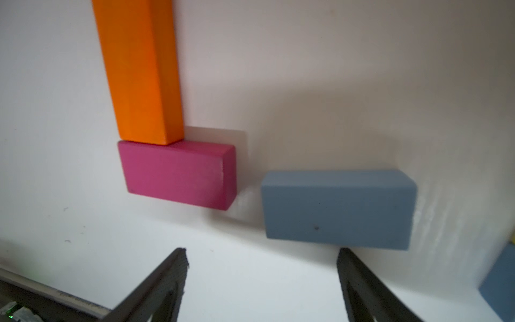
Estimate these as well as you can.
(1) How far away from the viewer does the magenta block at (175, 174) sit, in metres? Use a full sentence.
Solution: From the lens, the magenta block at (175, 174) is about 0.092 metres away.
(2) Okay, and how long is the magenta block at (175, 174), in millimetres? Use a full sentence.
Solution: Physically, the magenta block at (175, 174) is about 63 millimetres in length.
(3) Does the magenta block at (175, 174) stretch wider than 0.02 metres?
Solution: yes
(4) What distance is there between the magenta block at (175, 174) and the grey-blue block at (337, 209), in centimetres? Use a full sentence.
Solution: The estimated distance from the grey-blue block at (337, 209) to the magenta block at (175, 174) is 7.8 centimetres.
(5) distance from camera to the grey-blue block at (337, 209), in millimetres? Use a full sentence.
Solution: From the viewpoint of this photo, the grey-blue block at (337, 209) is 76 millimetres away.
